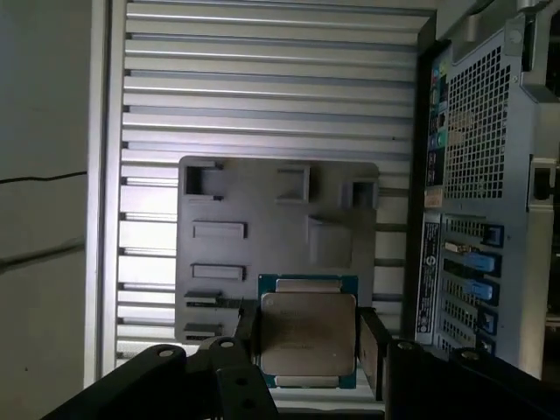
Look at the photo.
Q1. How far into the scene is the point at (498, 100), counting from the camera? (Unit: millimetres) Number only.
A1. 246

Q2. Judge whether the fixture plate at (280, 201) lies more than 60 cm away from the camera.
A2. no

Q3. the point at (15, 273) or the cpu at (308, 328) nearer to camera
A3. cpu at (308, 328)

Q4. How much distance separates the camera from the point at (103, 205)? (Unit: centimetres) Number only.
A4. 38.9

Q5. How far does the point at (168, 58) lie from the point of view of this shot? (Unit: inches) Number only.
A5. 14.9

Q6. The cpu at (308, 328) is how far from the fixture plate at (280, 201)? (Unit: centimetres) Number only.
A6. 22.5

